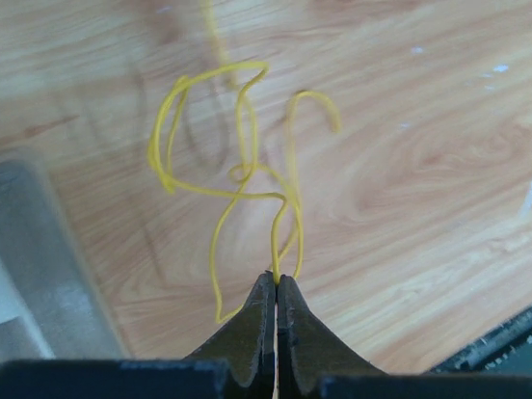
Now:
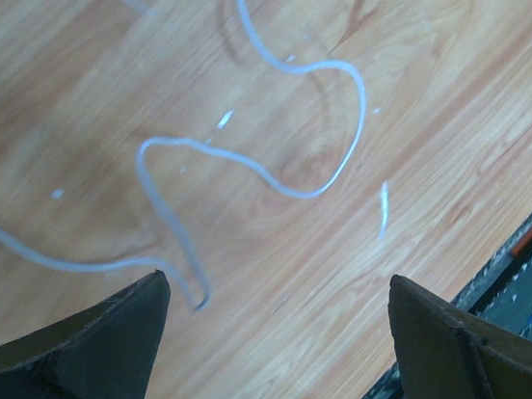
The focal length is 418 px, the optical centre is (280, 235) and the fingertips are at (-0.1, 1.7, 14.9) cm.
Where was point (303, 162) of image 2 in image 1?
[516, 126]
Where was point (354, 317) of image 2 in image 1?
[482, 270]
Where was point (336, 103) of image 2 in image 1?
out of view
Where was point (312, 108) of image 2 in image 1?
out of view
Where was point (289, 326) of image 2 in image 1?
[443, 251]
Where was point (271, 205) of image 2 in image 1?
[491, 144]
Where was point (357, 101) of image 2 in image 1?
out of view
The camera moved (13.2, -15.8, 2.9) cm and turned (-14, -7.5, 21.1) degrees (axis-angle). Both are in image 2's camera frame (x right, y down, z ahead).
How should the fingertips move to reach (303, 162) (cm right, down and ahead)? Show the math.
In image 1: (516, 126)
Lens distortion: small
Without the rotation = (516, 126) rotated by (14, 7.5, -21.1) degrees = (542, -119)
Shift in y = -119 - 162 = -281 px
Pixels from centre = -119 - 235 = -354 px
Depth = (focal length * move down - pixels from centre * move ahead) / shift = (418 * (-15.8) - (-354) * 2.9) / (-281) = (-6604.4 - (-1026.6)) / (-281) = -5577.8 / (-281) = 19.8 cm
Right of the camera = (x - centre x) * depth / focal length = (303 - 280) * 19.8 / 418 = 1.1 cm
Down from the camera = (y - centre y) * depth / focal length = (162 - 235) * 19.8 / 418 = -3.5 cm
From the fingertips = (right, down, depth) - fingertips = (1.1, -3.5, 19.8) - (-0.1, 1.7, 14.9) = (1.2, -5.2, 4.9) cm
Between the fingers? no
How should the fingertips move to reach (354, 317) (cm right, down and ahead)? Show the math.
In image 1: (482, 270)
Lens distortion: small
Without the rotation = (482, 270) rotated by (14, 7.5, -21.1) degrees = (541, 73)
Shift in y = 73 - 317 = -244 px
Pixels from centre = 73 - 235 = -162 px
Depth = (focal length * move down - pixels from centre * move ahead) / shift = (418 * (-15.8) - (-162) * 2.9) / (-244) = (-6604.4 - (-469.8)) / (-244) = -6134.6 / (-244) = 25.1 cm
Right of the camera = (x - centre x) * depth / focal length = (354 - 280) * 25.1 / 418 = 4.4 cm
Down from the camera = (y - centre y) * depth / focal length = (317 - 235) * 25.1 / 418 = 4.9 cm
From the fingertips = (right, down, depth) - fingertips = (4.4, 4.9, 25.1) - (-0.1, 1.7, 14.9) = (4.5, 3.2, 10.2) cm
Between the fingers? no
